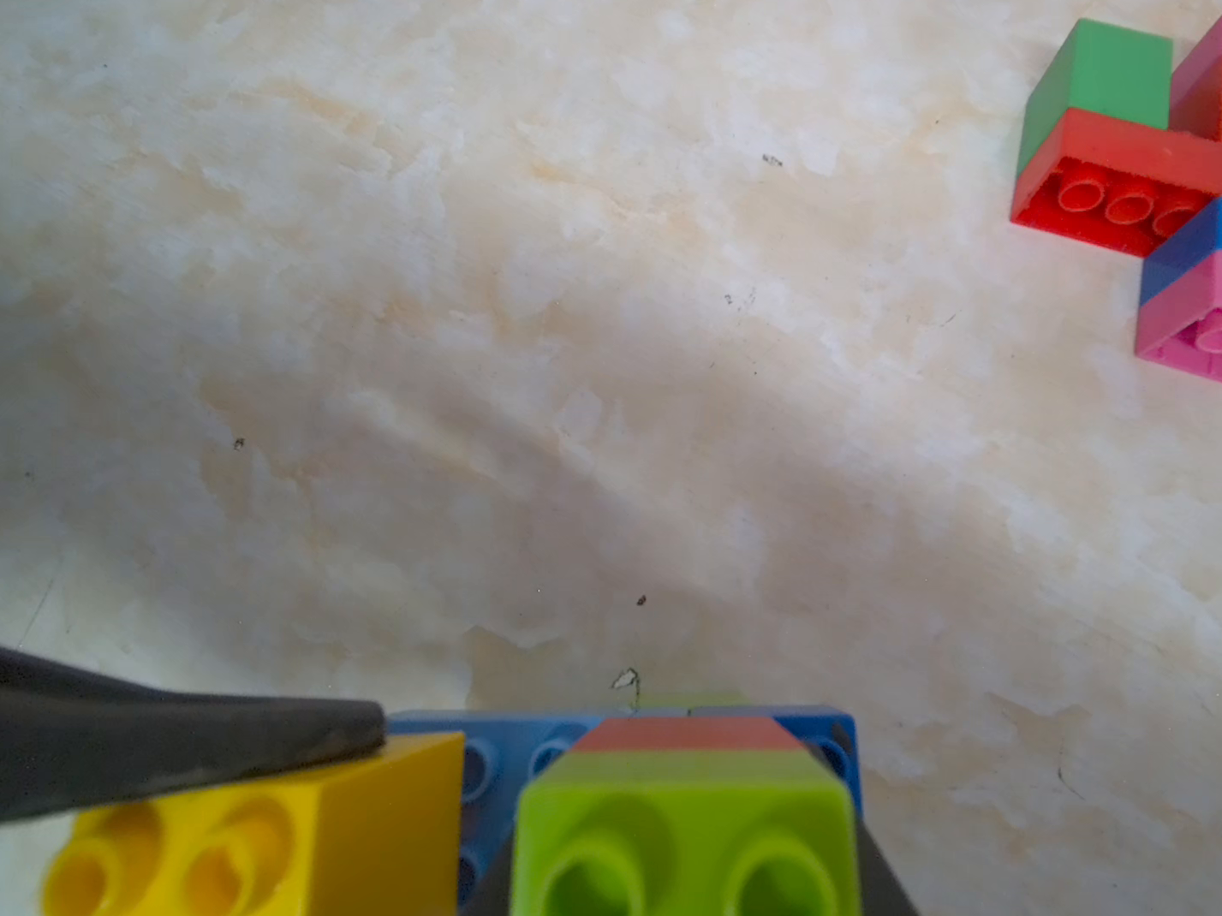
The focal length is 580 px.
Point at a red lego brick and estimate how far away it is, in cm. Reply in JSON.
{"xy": [1117, 180], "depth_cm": 18.5}
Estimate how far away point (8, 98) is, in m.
0.227
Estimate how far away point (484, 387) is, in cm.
19.1
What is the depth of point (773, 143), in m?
0.220
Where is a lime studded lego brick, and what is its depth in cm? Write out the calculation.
Location: (683, 857)
Endpoints: (514, 868), (856, 868)
Apparent size = 856 - 514 = 342 px
True size ≈ 3.1 cm
Depth = focal length * true size / apparent size = 580 * 3.1 / 342 = 5.3 cm
